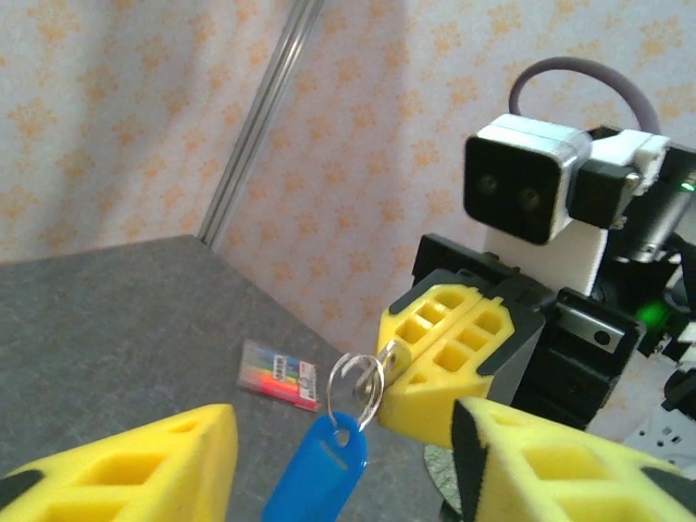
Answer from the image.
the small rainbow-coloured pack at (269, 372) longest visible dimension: 13 centimeters.
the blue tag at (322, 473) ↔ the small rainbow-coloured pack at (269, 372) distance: 57 centimeters.
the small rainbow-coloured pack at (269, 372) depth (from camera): 67 centimeters.
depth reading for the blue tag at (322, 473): 12 centimeters.
